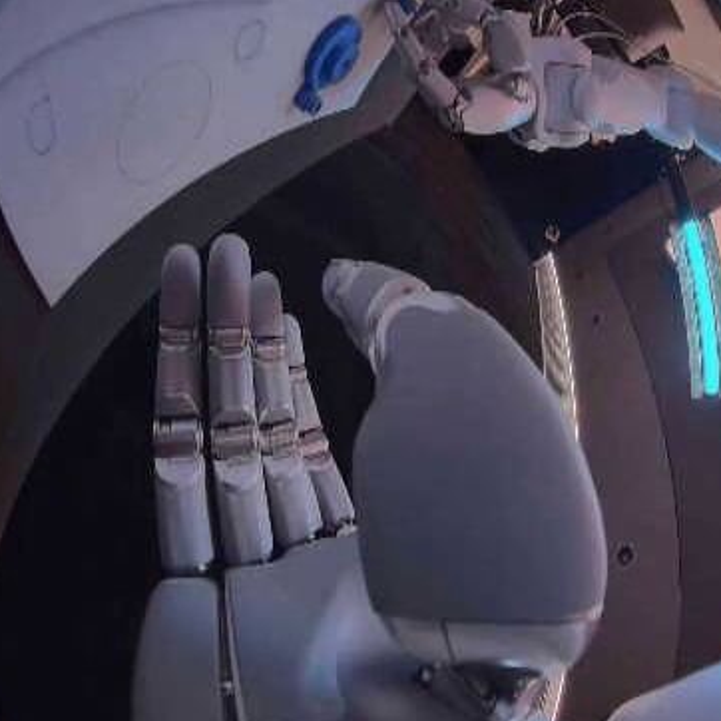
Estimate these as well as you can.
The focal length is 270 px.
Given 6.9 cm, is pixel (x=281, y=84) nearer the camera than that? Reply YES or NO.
NO

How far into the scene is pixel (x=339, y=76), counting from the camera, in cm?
about 19.4 cm

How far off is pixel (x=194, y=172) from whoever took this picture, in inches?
about 6.3 in

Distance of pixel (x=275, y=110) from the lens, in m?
about 0.193 m

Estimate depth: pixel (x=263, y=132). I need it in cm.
about 20.4 cm

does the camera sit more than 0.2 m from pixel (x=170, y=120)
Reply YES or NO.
NO

